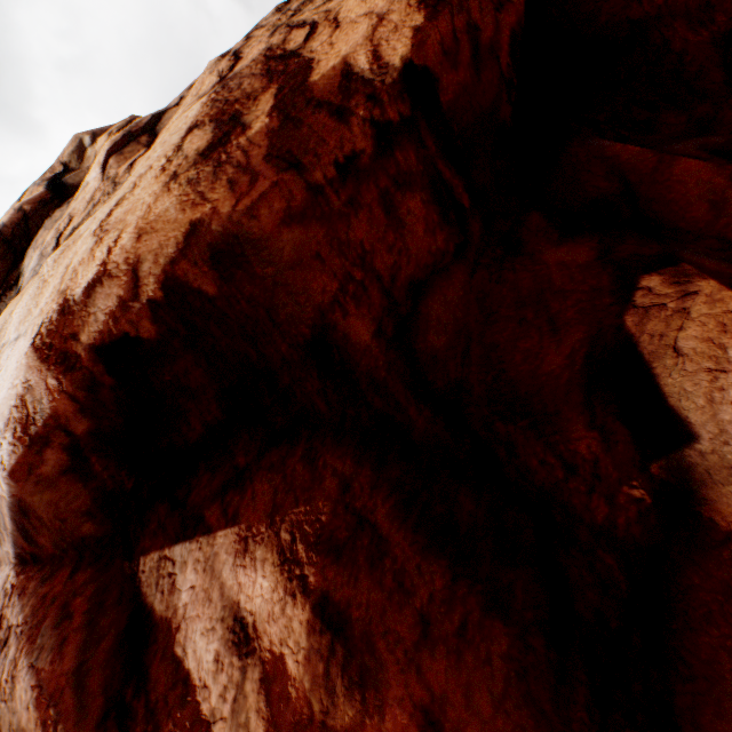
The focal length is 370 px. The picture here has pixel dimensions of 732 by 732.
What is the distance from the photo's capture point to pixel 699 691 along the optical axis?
210cm

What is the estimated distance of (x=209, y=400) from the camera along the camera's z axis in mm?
3453

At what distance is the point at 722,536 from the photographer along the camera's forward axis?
2.26 metres

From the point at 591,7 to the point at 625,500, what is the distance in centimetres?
677

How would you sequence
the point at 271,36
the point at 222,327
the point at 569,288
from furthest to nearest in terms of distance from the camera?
the point at 271,36 → the point at 222,327 → the point at 569,288

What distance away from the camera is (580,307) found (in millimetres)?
2857

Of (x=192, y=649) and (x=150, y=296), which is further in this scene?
(x=150, y=296)

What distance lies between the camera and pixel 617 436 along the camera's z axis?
2.62m

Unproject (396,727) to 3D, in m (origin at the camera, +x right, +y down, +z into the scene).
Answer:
(0.16, 1.92, 1.94)

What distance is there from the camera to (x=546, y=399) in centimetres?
290

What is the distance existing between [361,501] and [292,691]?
3.70 ft

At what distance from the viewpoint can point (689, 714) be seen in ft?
6.88

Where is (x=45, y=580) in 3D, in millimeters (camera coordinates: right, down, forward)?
(-2573, 1720, 2936)

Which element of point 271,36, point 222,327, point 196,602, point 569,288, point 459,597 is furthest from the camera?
point 271,36

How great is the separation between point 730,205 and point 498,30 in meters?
2.92

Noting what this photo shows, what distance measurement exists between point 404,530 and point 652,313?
7.56 ft

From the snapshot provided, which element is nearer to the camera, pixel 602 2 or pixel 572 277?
pixel 572 277

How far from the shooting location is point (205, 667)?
7.63ft

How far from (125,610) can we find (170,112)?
7.55 meters

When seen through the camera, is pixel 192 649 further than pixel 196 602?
No

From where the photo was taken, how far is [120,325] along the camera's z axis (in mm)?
3041

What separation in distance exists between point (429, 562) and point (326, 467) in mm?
1029

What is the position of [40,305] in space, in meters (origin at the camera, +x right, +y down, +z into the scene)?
(-3.40, -0.63, 3.83)
